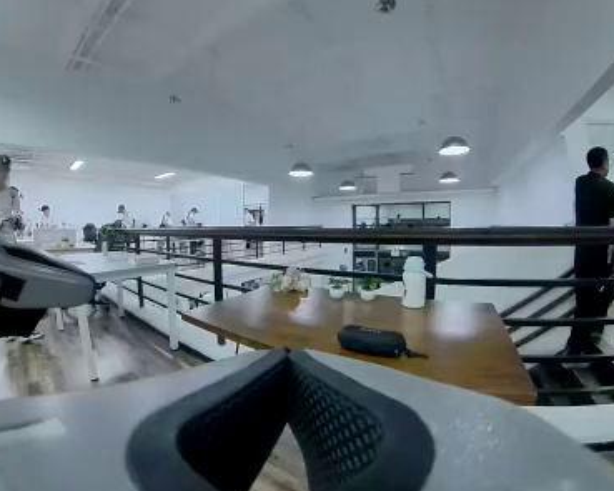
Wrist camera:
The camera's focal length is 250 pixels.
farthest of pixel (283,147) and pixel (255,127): pixel (283,147)
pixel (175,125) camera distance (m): 3.28
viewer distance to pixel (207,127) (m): 3.61
